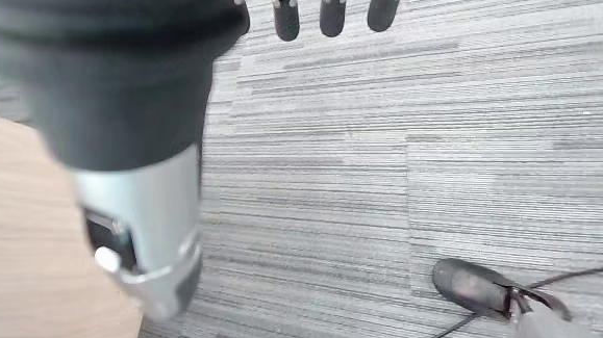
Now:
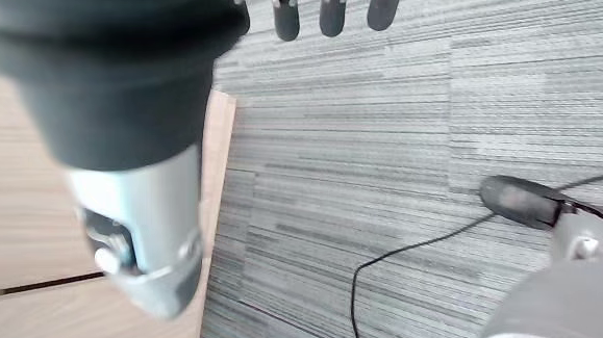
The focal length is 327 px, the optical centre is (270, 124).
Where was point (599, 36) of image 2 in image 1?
[535, 144]
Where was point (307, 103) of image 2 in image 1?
[260, 185]
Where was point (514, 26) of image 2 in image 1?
[462, 126]
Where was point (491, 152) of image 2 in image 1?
[449, 251]
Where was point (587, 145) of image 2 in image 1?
[538, 248]
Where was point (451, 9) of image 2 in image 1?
[403, 105]
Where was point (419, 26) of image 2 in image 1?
[376, 116]
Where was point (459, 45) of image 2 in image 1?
[414, 139]
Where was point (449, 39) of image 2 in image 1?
[404, 131]
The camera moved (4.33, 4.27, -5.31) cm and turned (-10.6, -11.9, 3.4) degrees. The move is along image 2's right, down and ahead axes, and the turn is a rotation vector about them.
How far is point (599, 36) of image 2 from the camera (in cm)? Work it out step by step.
Same point in image 1: (535, 144)
Lens distortion: small
Without the rotation = (535, 144) rotated by (10.6, 11.9, -3.4) degrees = (676, 59)
Shift in x = 676 - 599 = 77 px
Pixels from centre = 676 - 270 = 406 px
Depth = (focal length · move right - pixels from centre · move ahead) / shift = (327 · 4.33 - 406 · (-5.31)) / 77 = (1415.91 - (-2155.86)) / 77 = 3571.77 / 77 = 46.4 cm
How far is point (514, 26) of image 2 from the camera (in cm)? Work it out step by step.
Same point in image 1: (462, 126)
Lens distortion: small
Without the rotation = (462, 126) rotated by (10.6, 11.9, -3.4) degrees = (571, 44)
Shift in x = 571 - 514 = 57 px
Pixels from centre = 571 - 270 = 301 px
Depth = (focal length · move right - pixels from centre · move ahead) / shift = (327 · 4.33 - 301 · (-5.31)) / 57 = (1415.91 - (-1598.31)) / 57 = 3014.22 / 57 = 52.9 cm
